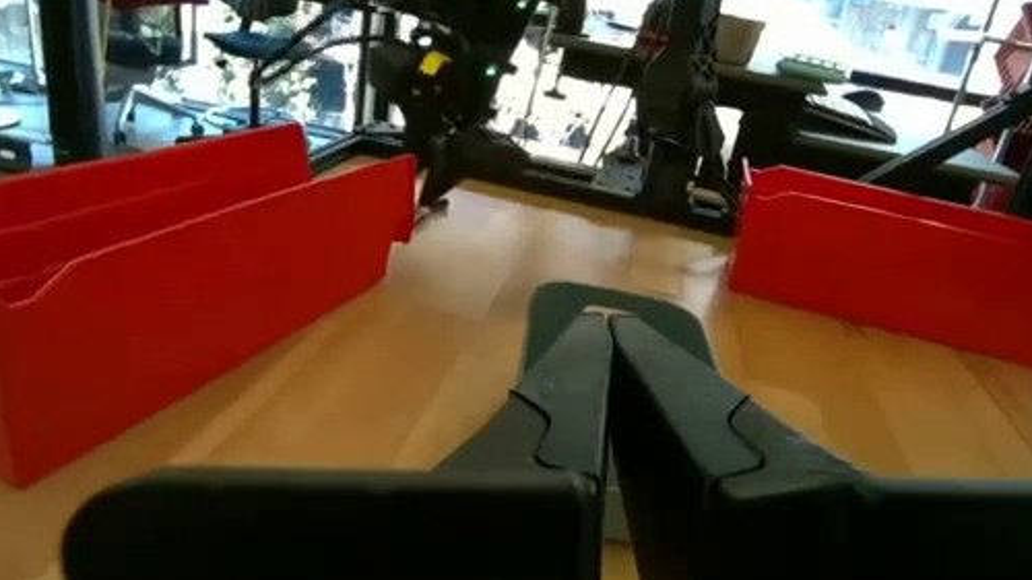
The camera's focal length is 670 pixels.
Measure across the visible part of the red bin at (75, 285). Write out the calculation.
Actual size ≈ 14.2 cm
Edges: (89, 163), (210, 379)
Size in the image = √((210 - 89)² + (379 - 163)²) = 248 px
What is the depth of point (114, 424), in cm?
33.2
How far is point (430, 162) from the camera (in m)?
0.57
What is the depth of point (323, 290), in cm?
45.8
